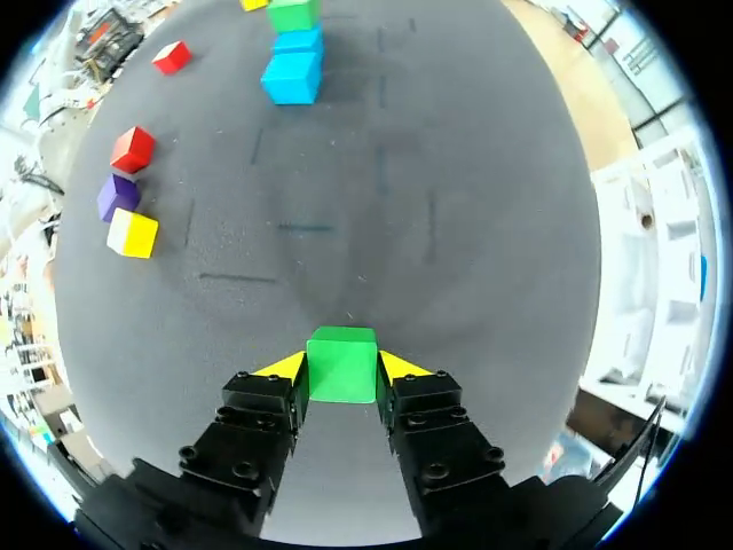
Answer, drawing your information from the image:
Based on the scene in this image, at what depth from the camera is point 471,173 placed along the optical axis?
0.135 m

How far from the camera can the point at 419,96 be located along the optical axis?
13.8 cm

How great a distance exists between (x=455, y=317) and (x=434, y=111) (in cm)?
14.0

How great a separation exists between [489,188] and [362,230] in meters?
0.090

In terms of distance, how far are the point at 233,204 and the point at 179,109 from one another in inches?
5.41

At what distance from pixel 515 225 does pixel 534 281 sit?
4.1 cm

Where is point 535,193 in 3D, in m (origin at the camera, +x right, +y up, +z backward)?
(0.134, 0.054, -0.133)

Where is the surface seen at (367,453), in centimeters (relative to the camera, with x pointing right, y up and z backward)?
(1.1, -13.2, -13.4)

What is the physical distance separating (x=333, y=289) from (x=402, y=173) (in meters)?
0.081

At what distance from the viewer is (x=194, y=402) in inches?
5.50

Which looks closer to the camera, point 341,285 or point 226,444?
point 226,444

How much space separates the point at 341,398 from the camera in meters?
0.094

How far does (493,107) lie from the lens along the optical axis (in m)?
0.135

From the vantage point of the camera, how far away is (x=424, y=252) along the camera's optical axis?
0.445ft

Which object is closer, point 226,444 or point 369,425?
point 226,444

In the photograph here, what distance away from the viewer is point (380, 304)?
0.447ft

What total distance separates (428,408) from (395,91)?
18.7 centimetres

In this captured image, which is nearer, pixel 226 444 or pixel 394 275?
pixel 226 444

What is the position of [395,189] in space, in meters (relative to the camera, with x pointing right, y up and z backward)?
(0.026, 0.046, -0.137)

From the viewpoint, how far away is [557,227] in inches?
5.17

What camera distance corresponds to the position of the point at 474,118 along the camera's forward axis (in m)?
0.136
